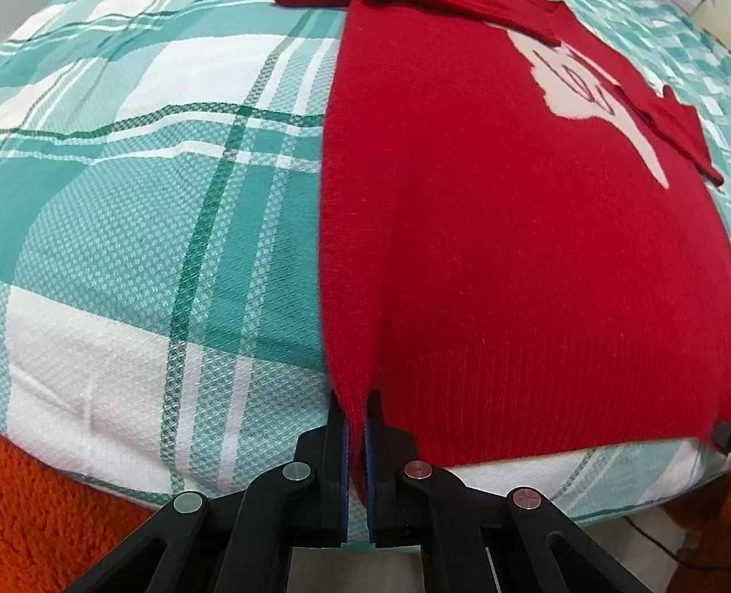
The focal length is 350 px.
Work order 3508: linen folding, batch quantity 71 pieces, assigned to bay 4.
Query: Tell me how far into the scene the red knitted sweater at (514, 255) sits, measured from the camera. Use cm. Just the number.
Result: 11.7
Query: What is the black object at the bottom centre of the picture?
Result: It is a two-fingered gripper.
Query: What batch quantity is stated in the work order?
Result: 71 pieces
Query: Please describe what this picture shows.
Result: A black gripper is holding the edge of a red knitted sweater with a pale design, which is laid out on a teal, green and white checked cloth.
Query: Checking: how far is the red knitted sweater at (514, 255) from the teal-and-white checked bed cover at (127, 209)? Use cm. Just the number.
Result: 13.9
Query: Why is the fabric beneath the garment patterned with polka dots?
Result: The fabric beneath the garment does not have polka dots; it has a checked pattern.
